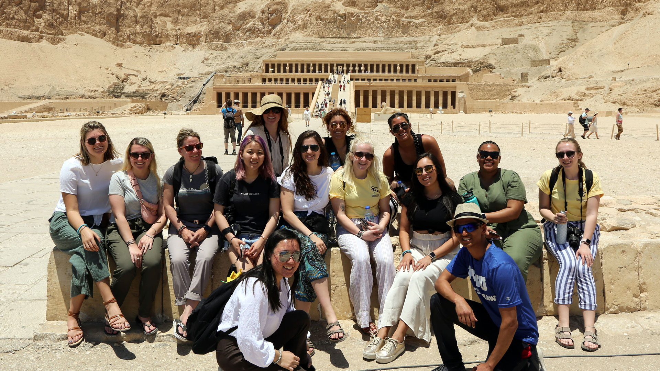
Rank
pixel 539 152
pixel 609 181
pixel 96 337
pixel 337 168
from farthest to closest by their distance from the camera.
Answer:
pixel 539 152
pixel 609 181
pixel 337 168
pixel 96 337

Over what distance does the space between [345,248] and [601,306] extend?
250 cm

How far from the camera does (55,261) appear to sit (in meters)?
4.51

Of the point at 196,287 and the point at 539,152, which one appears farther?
the point at 539,152

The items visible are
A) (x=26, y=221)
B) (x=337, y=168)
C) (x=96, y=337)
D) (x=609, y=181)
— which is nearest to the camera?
(x=96, y=337)

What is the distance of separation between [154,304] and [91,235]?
87 cm

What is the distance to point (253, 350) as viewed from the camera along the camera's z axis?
3.08m

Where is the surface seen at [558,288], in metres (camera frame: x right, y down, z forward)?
(2.00, 0.90, 4.41)

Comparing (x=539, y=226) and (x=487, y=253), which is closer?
(x=487, y=253)

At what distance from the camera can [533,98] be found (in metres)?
43.2

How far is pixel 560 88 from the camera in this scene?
41.4 meters

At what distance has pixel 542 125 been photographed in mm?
27719

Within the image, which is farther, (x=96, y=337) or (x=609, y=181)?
(x=609, y=181)

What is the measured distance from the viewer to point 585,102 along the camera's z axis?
36.7 meters

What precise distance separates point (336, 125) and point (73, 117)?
36436mm

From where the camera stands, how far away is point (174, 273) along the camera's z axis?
4.33 meters

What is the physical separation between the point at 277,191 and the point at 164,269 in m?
1.27

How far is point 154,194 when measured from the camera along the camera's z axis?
468cm

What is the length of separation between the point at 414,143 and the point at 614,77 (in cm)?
4175

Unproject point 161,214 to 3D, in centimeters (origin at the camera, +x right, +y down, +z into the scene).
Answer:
(-158, 27, 471)

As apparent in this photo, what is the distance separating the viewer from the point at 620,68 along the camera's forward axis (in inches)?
1734

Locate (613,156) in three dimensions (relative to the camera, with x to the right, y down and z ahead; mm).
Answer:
(8543, -886, 15188)

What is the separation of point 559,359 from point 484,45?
70.1 metres
